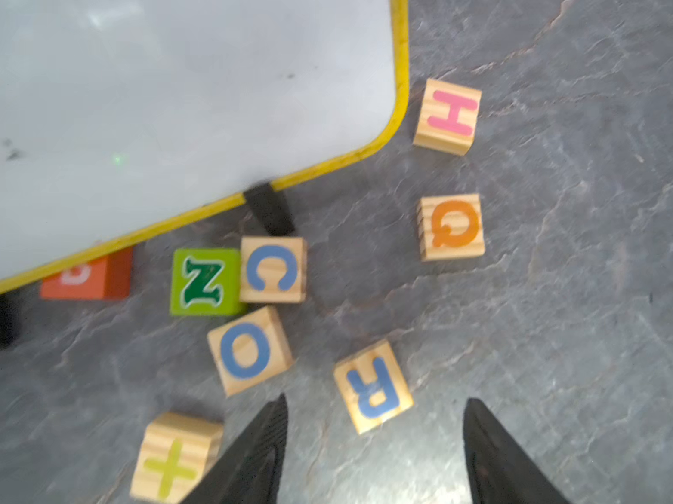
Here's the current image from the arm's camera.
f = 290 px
Q1. Would you say the end effector should go up or down, in its camera view, to point directly at the plus-sign block at (177, 457)?
(A) up
(B) down
A1. (B) down

Q2. In the gripper's own frame, what is the left/right and up/down move toward the orange-red block at (88, 281)?
(A) left 13.1 centimetres; up 1.6 centimetres
(B) right 13.1 centimetres; up 1.6 centimetres
A2. (A) left 13.1 centimetres; up 1.6 centimetres

Q3. How much farther forward along the gripper's axis is the plus-sign block at (177, 457) than the fingertips?
A3. 1.5 centimetres.

